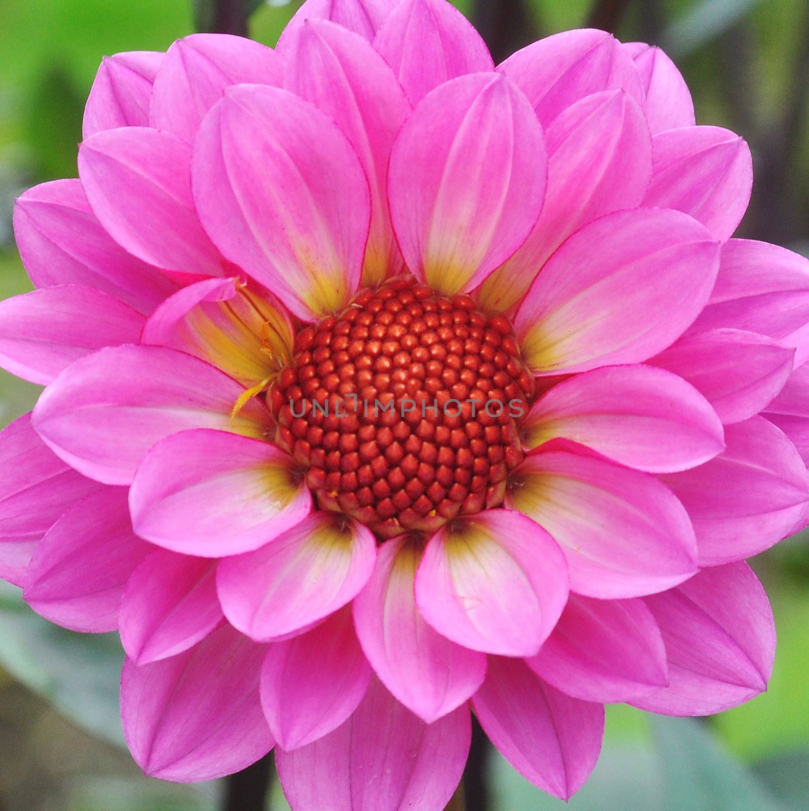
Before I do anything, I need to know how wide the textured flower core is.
28 millimetres
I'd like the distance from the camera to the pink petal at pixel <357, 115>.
147 millimetres
